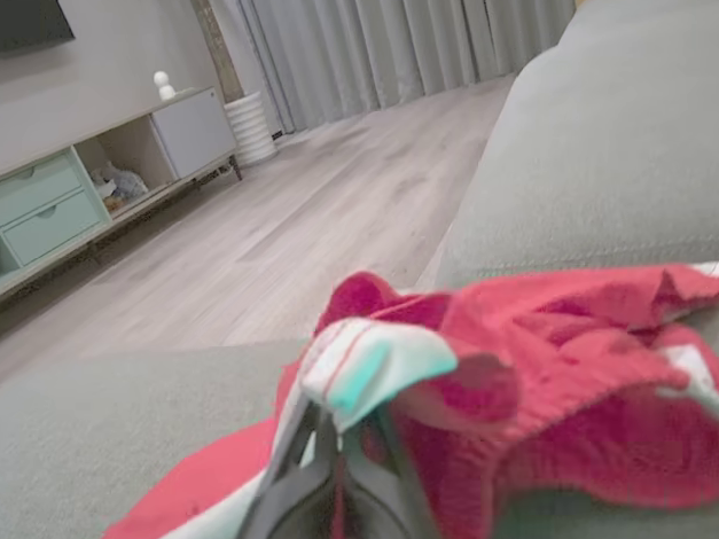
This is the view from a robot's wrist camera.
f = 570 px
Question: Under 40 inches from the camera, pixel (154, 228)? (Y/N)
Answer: N

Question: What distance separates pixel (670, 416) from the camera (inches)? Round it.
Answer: 7 inches

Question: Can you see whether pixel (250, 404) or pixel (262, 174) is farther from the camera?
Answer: pixel (262, 174)

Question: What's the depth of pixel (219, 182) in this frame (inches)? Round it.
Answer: 124 inches

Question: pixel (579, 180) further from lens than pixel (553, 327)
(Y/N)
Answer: Y

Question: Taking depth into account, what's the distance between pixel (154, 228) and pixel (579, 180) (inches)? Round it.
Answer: 96 inches

